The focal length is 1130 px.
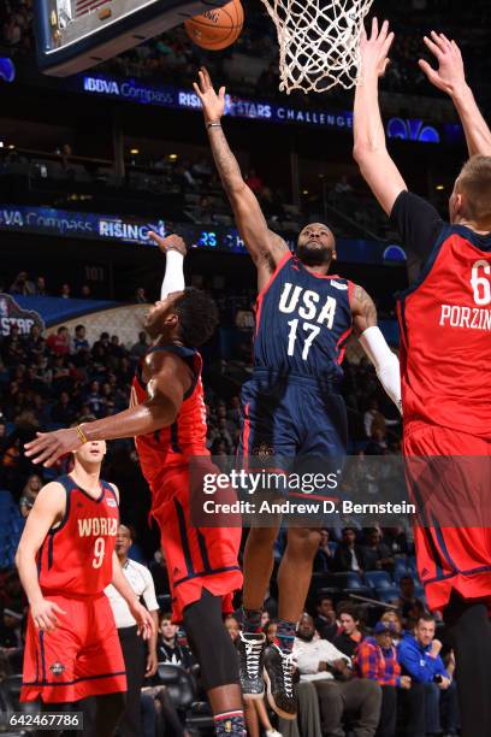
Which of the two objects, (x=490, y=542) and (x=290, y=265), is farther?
(x=290, y=265)

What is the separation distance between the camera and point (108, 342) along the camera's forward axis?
18.4 meters

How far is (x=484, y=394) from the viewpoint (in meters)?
3.76

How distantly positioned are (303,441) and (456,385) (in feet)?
5.84

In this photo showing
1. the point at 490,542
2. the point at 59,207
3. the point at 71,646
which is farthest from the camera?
the point at 59,207

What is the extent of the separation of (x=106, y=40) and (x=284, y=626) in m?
3.01

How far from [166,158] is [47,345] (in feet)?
28.1

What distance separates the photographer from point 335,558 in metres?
13.9

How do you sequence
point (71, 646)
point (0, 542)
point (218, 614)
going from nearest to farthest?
1. point (218, 614)
2. point (71, 646)
3. point (0, 542)

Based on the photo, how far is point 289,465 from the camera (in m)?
5.38

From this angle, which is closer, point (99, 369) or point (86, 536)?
point (86, 536)

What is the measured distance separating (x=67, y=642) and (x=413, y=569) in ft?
30.6

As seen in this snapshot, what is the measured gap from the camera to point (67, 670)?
6.14 metres

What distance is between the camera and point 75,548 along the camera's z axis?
636 centimetres

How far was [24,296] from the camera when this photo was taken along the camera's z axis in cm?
2027

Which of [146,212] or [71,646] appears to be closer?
[71,646]

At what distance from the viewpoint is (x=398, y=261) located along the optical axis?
24016mm

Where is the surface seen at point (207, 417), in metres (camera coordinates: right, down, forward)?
(-0.55, 0.70, 16.31)

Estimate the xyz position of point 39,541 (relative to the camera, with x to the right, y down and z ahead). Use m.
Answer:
(-1.10, 0.92, 6.02)

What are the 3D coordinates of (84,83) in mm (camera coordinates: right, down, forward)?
(-3106, -5503, 21812)

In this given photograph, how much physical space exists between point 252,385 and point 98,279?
65.3 ft

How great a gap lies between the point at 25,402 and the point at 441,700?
21.7ft

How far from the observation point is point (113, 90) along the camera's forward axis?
867 inches
